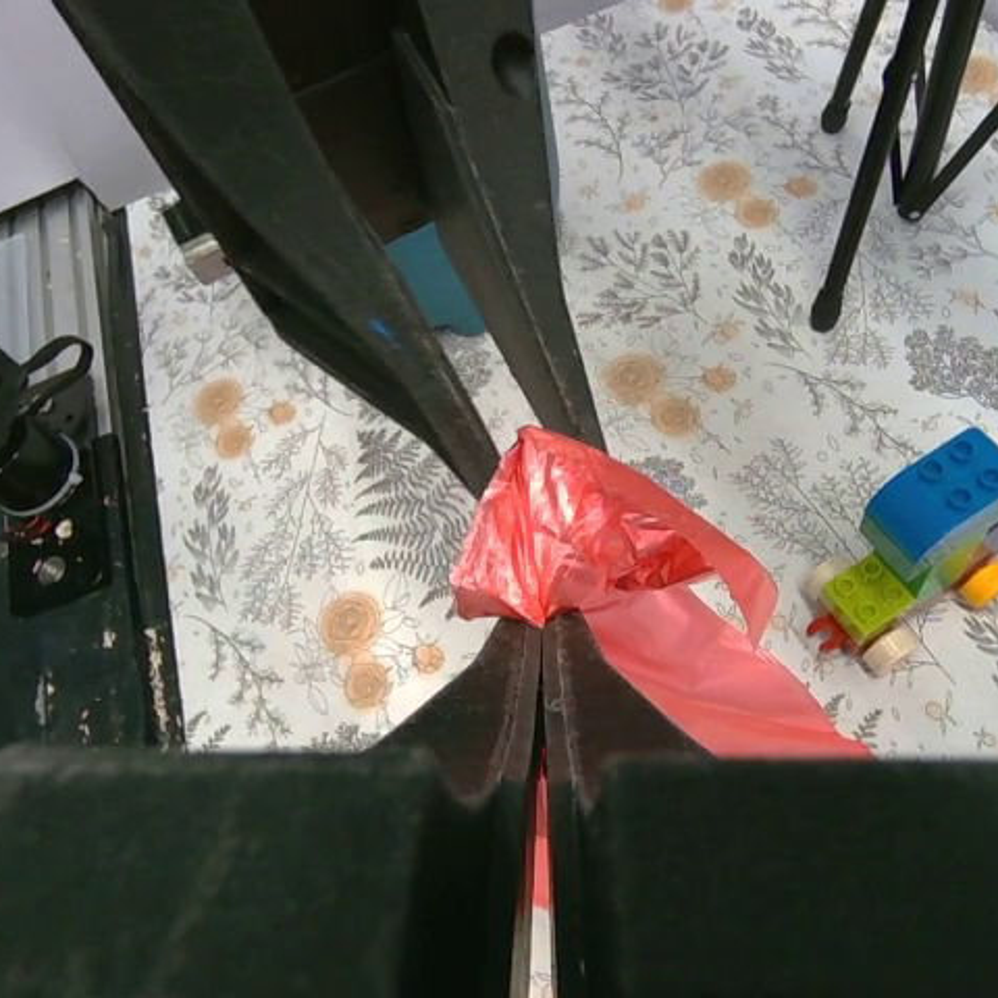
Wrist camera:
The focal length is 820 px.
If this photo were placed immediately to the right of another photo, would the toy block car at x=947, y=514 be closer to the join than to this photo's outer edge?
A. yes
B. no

B

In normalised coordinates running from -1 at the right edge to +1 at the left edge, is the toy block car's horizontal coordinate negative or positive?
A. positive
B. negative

B

